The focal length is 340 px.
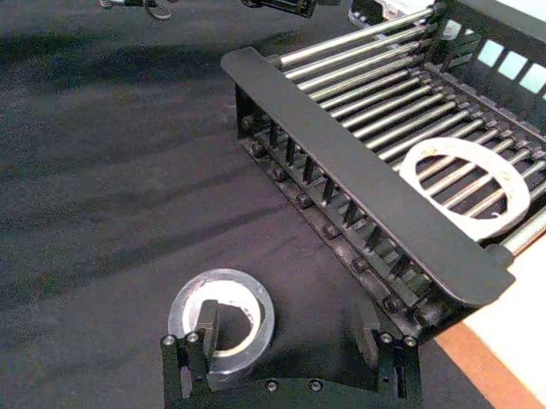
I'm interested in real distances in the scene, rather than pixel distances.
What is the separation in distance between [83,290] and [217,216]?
102 mm

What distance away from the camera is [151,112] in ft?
1.074

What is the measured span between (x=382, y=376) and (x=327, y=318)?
0.233 feet

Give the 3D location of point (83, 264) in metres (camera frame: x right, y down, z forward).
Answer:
(-0.132, 0.038, 0.229)

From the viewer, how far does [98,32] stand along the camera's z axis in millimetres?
413

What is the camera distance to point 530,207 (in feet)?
0.877

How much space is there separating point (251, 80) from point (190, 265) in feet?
0.431

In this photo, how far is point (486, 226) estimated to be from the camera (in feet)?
0.755

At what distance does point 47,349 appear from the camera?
0.644ft

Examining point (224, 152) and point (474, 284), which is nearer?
point (474, 284)

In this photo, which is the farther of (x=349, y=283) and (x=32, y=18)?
(x=32, y=18)

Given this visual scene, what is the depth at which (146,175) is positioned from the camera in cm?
27.9

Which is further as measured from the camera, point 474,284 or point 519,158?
point 519,158

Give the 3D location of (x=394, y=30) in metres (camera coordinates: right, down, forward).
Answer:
(0.118, -0.177, 0.329)

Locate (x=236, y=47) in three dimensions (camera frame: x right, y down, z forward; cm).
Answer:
(-4.7, -19.8, 40.6)

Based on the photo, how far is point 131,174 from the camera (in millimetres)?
279

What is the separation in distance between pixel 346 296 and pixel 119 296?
149 mm

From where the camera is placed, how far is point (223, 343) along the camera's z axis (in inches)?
7.97

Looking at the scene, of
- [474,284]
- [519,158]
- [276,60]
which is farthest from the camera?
[519,158]

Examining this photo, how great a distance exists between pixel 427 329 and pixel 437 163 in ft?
0.491

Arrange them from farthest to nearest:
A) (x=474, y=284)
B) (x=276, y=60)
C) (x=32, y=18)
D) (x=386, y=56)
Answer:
1. (x=32, y=18)
2. (x=386, y=56)
3. (x=276, y=60)
4. (x=474, y=284)

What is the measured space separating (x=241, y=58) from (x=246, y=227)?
0.398ft

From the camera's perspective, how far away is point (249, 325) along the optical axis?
0.210 m
